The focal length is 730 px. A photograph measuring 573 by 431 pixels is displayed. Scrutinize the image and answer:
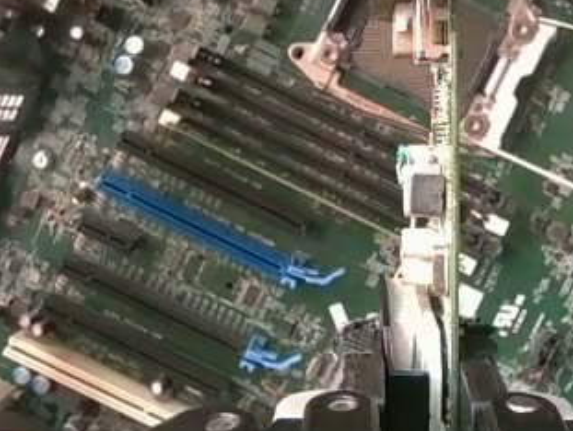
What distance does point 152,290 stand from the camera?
0.339m

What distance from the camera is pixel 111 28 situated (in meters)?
0.323

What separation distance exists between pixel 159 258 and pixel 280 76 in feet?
0.322

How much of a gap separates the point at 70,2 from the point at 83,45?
0.76 inches

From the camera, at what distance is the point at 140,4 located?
322 millimetres

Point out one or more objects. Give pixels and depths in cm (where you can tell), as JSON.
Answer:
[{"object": "gpu", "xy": [444, 242]}, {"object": "motherboard", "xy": [216, 59], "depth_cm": 31.4}]

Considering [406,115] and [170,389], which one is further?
[170,389]

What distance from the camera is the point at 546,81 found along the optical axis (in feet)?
1.001

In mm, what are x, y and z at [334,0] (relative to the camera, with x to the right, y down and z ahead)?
(21, -94, 311)

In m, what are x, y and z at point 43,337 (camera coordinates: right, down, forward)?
(-0.106, 0.053, 0.343)

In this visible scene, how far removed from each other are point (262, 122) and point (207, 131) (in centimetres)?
2.6

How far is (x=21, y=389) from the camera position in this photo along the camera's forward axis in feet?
1.157

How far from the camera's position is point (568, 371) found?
0.321 metres

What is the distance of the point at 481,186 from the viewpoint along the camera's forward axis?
0.311m

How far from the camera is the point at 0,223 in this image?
344 millimetres

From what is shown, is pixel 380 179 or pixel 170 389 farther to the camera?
pixel 170 389

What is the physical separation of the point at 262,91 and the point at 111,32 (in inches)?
2.84
